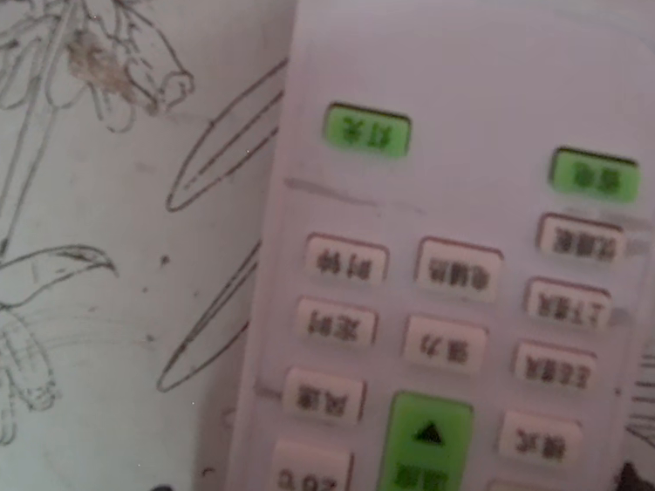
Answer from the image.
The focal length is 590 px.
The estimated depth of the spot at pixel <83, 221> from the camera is 10.5 centimetres.
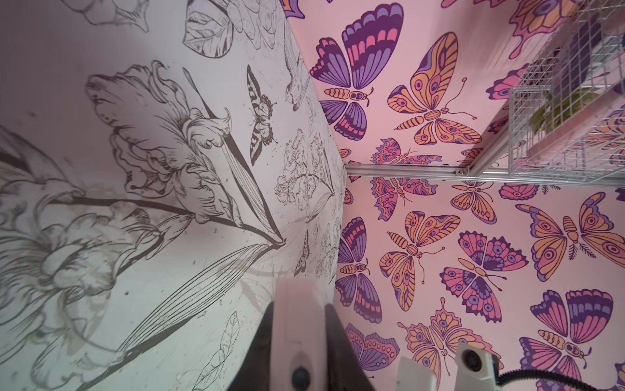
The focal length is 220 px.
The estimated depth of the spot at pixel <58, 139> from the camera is 10.2 centimetres.
